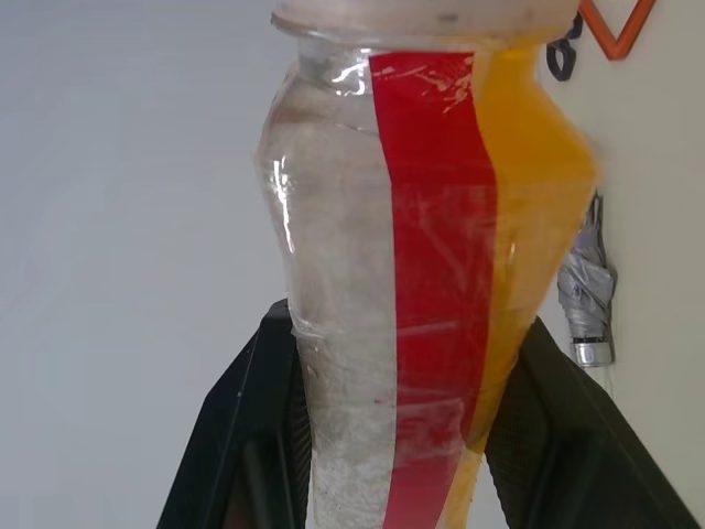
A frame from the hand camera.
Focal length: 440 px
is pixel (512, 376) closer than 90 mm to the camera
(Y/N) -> Y
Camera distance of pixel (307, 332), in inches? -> roughly 2.6 in
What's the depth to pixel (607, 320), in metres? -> roughly 0.440 m
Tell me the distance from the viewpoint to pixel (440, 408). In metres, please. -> roughly 0.068 m
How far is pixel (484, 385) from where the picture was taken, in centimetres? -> roughly 6.6 cm
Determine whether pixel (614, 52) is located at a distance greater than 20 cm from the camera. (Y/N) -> Y
